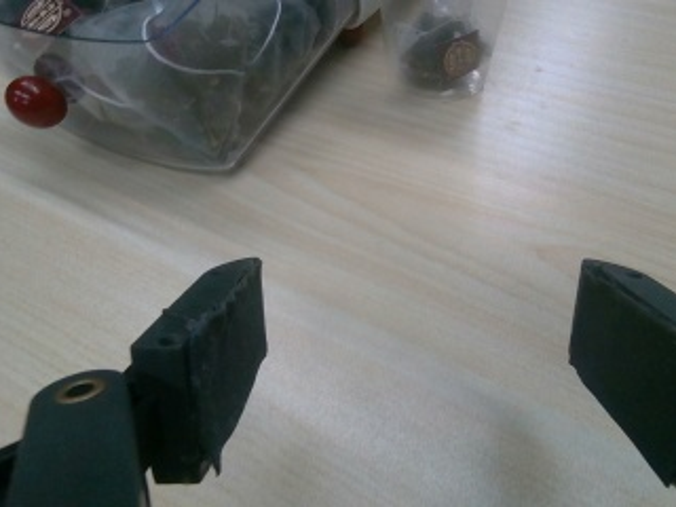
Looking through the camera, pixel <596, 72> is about 8.7 inches away.
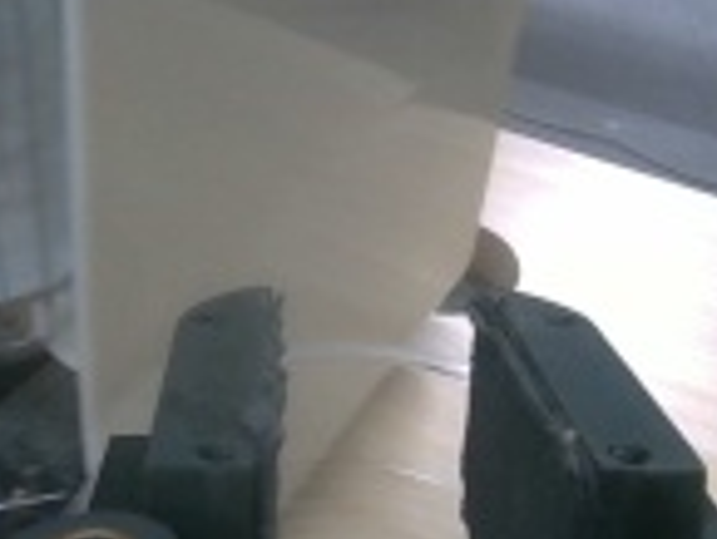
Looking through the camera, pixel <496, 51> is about 9.3 inches away.
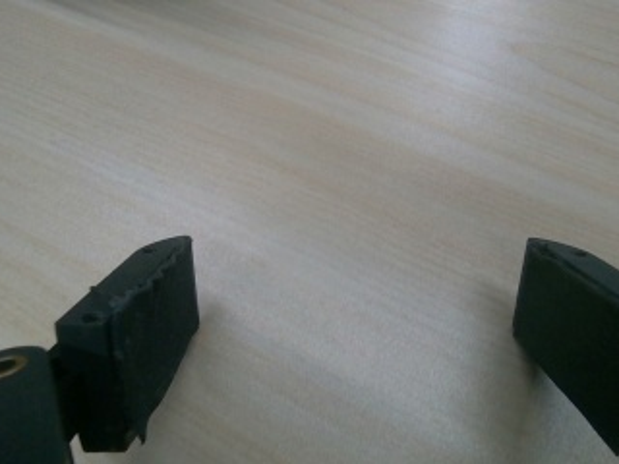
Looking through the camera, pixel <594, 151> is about 5.1 inches away.
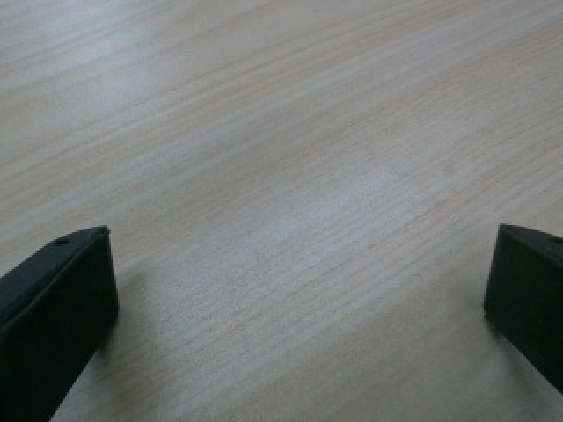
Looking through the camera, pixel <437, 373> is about 4.1 inches away.
